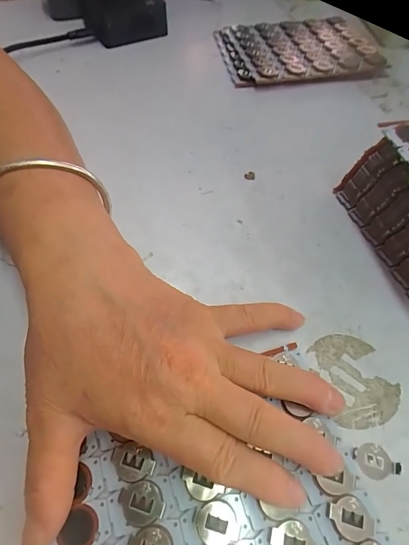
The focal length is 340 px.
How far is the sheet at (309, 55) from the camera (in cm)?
37.7
